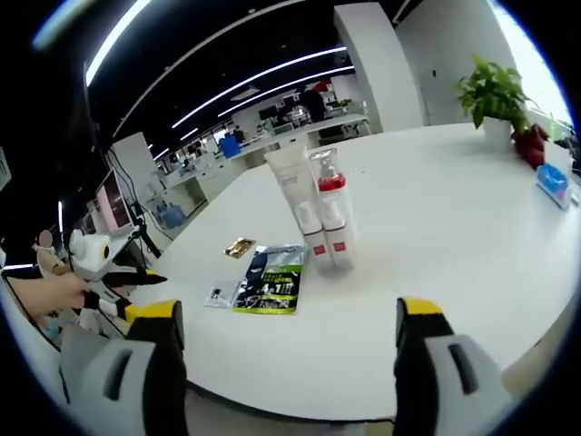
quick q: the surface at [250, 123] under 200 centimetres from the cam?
no
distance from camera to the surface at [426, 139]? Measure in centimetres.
Estimated at 65.0 centimetres.
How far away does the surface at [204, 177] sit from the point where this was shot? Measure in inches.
112.4 inches from the camera.
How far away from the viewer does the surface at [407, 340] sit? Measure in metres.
It's about 0.060 metres away.
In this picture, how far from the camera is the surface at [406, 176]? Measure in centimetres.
I'd estimate 43.8 centimetres.
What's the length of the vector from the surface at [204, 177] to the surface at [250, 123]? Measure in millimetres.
About 3071 millimetres.
